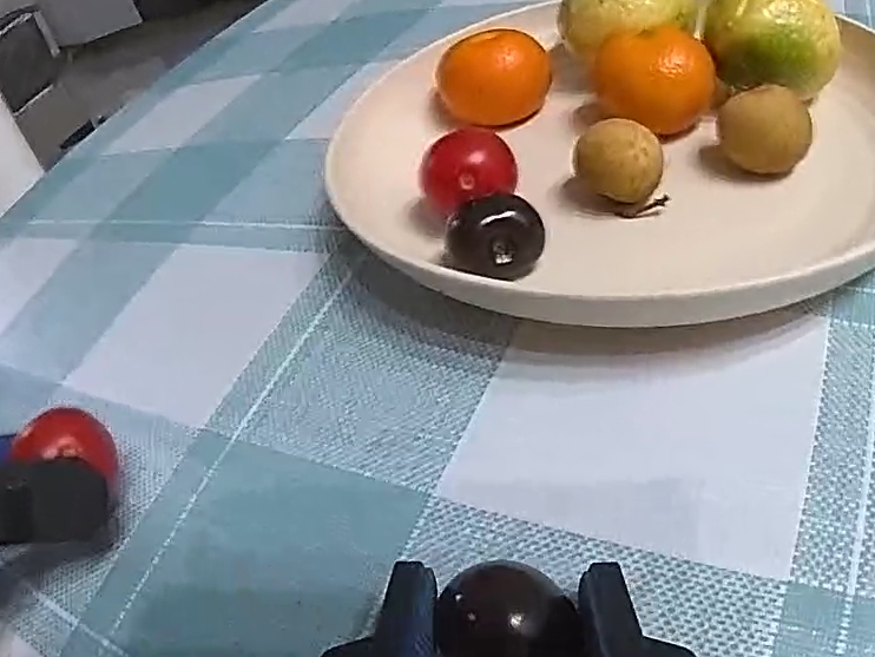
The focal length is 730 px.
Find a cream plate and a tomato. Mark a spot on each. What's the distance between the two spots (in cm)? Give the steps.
Cream plate: pixel (735, 243), depth ≈ 18.5 cm
Tomato: pixel (472, 163), depth ≈ 19.2 cm
Gap in the image plane ≈ 7.5 cm
Depth gap = 19.2 - 18.5 = 0.7 cm
Total distance = √(gap in the image plane² + depth gap²) = √(7.5² + 0.7²) = 7.5 cm
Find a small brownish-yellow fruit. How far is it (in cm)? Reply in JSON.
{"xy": [767, 120], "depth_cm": 18.4}
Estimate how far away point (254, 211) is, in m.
0.258
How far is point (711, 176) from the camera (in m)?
0.206
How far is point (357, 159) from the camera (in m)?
0.222
